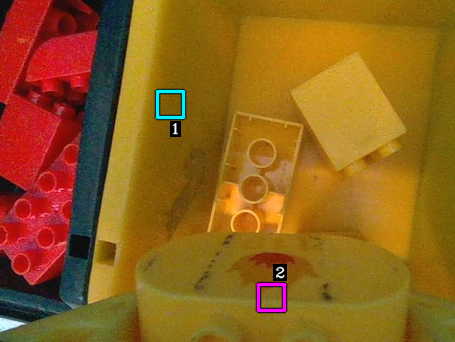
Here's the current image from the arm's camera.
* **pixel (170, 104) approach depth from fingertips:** 0.04 metres
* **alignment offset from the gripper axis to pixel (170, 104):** 0.03 metres left, 0.05 metres up
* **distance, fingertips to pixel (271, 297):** 0.03 metres
